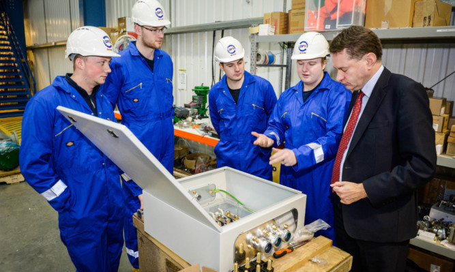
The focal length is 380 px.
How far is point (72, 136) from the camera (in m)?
1.80
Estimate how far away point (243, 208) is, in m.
1.62
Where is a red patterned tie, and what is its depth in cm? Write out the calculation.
Position in the image: (346, 137)
Edges: (331, 183), (361, 91)
Size in the image = √((361 - 331)² + (183 - 91)²) = 97 px
Real size ≈ 40.0 cm
Depth = focal length · real size / size in the image = 380 · 40.0 / 97 = 156.7 cm
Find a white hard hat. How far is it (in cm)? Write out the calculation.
Position in the image: (89, 43)
Edges: (67, 41), (113, 46)
Size in the image = √((113 - 67)² + (46 - 41)²) = 46 px
Real size ≈ 22.1 cm
Depth = focal length · real size / size in the image = 380 · 22.1 / 46 = 182.6 cm
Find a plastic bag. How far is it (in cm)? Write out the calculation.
Position in the image: (308, 232)
Edges: (290, 243), (325, 221)
Size in the image = √((325 - 290)² + (243 - 221)²) = 41 px
Real size ≈ 14.8 cm
Depth = focal length · real size / size in the image = 380 · 14.8 / 41 = 137.2 cm
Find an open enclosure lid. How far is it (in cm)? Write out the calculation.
Position in the image: (137, 162)
Edges: (58, 106), (220, 230)
Size in the image = √((220 - 58)² + (230 - 106)²) = 204 px
Real size ≈ 65.2 cm
Depth = focal length · real size / size in the image = 380 · 65.2 / 204 = 121.5 cm
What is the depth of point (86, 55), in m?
1.80
